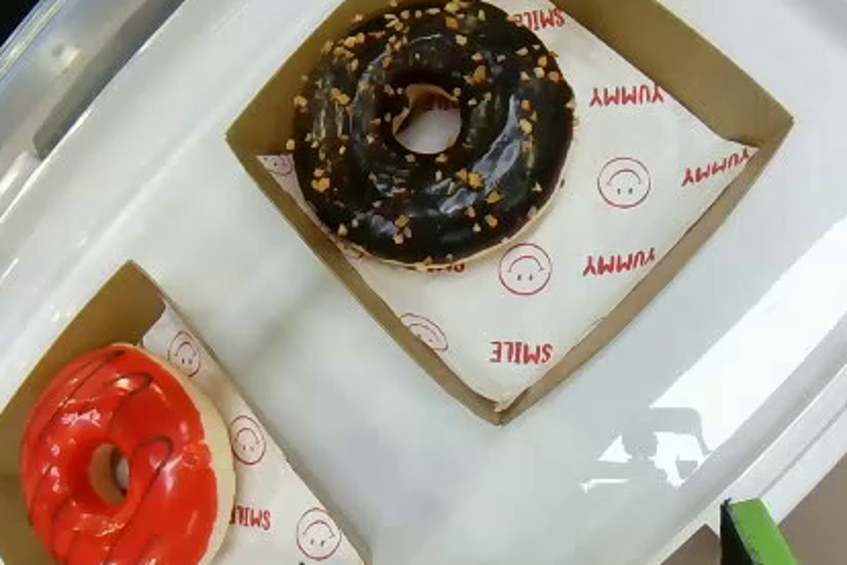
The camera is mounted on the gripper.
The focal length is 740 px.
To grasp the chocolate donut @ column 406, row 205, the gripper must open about 93 millimeters.
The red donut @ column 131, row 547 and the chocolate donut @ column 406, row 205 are 151 millimeters apart.
